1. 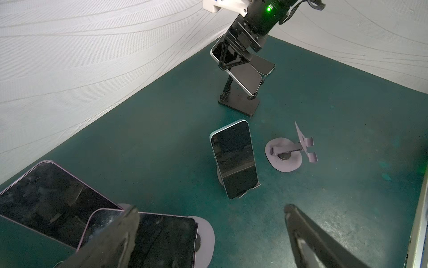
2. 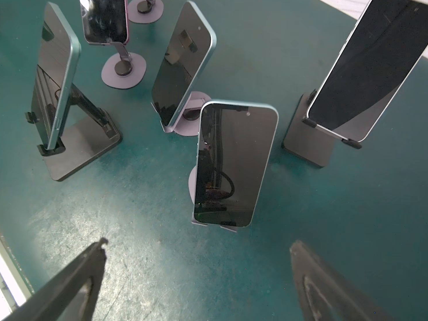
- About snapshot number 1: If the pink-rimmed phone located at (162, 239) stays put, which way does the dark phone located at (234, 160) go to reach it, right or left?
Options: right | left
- left
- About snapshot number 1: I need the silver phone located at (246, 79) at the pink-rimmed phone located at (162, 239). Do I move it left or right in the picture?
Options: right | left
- left
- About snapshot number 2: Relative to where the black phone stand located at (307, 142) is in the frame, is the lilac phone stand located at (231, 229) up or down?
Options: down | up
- down
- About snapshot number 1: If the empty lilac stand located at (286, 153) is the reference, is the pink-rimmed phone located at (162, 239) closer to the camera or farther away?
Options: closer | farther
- closer
